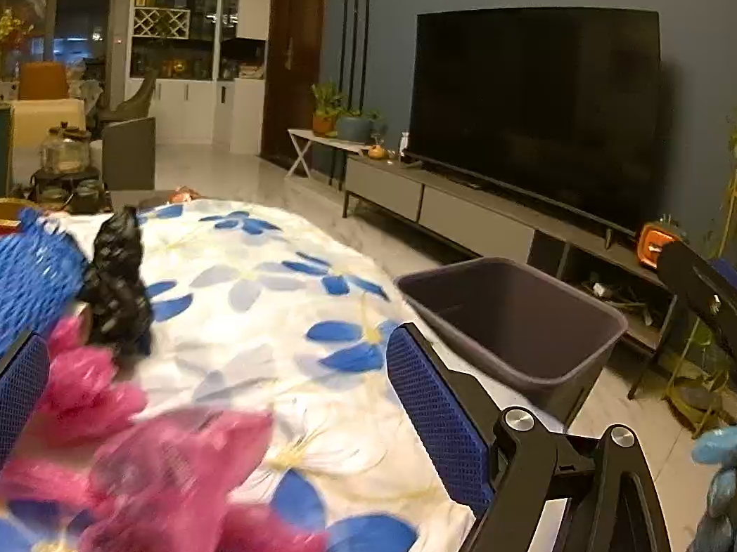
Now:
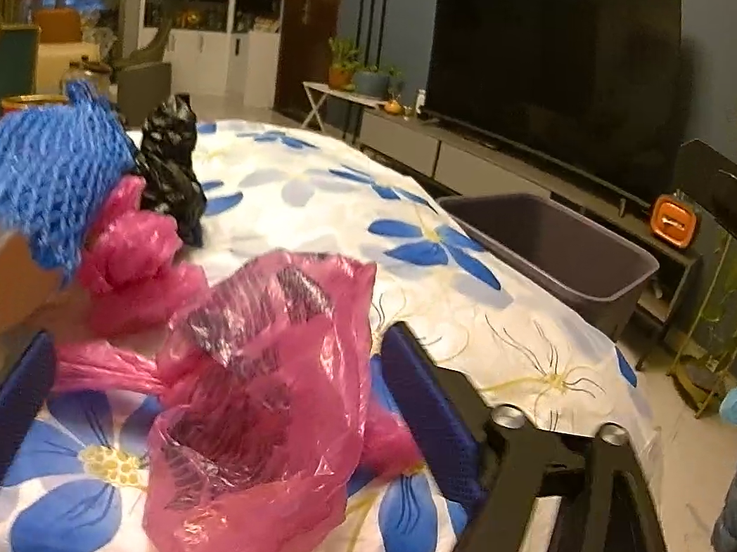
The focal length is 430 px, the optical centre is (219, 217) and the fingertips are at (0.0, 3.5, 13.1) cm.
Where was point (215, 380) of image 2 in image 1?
[119, 513]
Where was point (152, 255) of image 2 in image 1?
[87, 390]
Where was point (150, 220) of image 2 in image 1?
[85, 357]
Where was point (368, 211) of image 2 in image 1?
[310, 312]
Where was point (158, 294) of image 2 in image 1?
[96, 418]
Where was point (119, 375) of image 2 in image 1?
[59, 491]
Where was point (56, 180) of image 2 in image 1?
[1, 330]
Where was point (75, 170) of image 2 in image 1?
[18, 316]
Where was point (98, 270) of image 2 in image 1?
[42, 400]
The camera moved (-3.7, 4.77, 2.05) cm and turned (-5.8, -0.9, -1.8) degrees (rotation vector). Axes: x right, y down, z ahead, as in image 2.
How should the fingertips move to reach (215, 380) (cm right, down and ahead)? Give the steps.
Match in image 1: (119, 513)
Lens distortion: too large to triangulate
Estimated depth ≈ 11.5 cm
Right of the camera ≈ -0.1 cm
Down from the camera ≈ 4.6 cm
Offset = (right, down, depth) − fingertips = (-0.1, 4.6, 11.5) − (0.0, 3.5, 13.1) = (-0.1, 1.1, -1.6) cm
Between the fingers? yes
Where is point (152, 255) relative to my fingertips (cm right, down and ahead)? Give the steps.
Match in image 1: (87, 390)
Lens distortion: too large to triangulate
Estimated depth ≈ 19.2 cm
Right of the camera = (x − centre x) × depth ÷ focal length = (152 − 219) × 19.2 ÷ 430 = -3.0 cm
Down from the camera = (y − centre y) × depth ÷ focal length = (255 − 217) × 19.2 ÷ 430 = 1.7 cm
Offset = (right, down, depth) − fingertips = (-3.0, 1.7, 19.2) − (0.0, 3.5, 13.1) = (-3.0, -1.8, 6.1) cm
Between the fingers? no
